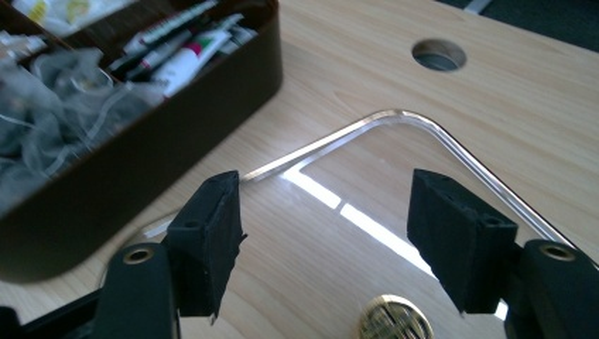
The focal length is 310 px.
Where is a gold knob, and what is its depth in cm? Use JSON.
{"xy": [396, 319], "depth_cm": 16.4}
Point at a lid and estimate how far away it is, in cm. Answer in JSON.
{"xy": [396, 175], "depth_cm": 21.4}
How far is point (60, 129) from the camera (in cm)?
17.5
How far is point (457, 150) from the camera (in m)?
0.225
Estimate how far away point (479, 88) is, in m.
0.260
